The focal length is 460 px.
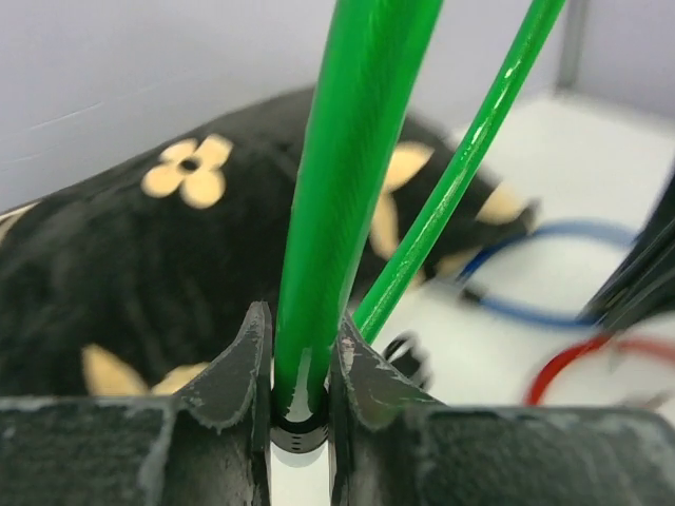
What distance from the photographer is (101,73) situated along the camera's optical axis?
577 mm

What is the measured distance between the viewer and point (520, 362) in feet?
1.543

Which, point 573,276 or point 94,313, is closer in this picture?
point 94,313

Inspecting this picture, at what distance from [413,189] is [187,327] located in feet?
0.939

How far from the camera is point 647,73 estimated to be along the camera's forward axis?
33.12 inches

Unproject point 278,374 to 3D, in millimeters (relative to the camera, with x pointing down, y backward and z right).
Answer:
(27, -99, -13)

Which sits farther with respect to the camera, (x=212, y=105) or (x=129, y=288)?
(x=212, y=105)

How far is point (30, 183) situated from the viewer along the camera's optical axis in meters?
0.596

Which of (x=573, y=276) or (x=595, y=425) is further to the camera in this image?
(x=573, y=276)

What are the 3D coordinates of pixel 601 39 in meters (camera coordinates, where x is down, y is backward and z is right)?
(-0.404, -0.886, 0.498)

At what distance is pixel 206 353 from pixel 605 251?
0.487 m

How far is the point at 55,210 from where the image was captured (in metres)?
0.453

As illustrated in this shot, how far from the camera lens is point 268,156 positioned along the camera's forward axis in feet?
1.584

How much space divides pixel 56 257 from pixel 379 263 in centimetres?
32.6

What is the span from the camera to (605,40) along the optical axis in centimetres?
87.9

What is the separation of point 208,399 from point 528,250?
1.919ft

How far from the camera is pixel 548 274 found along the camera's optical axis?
21.93 inches
